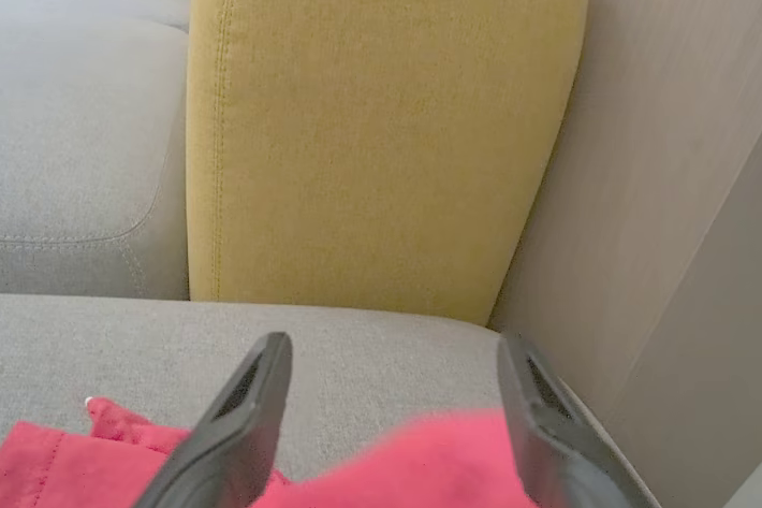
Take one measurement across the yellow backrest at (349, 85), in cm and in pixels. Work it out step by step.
True span ≈ 29.4 cm
Opposite edges: (189, 72), (565, 104)
Apparent span = √((565 - 189)² + (104 - 72)²) = 377 px
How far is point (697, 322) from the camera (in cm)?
38.4
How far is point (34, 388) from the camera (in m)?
0.253
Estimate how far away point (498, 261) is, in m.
0.519
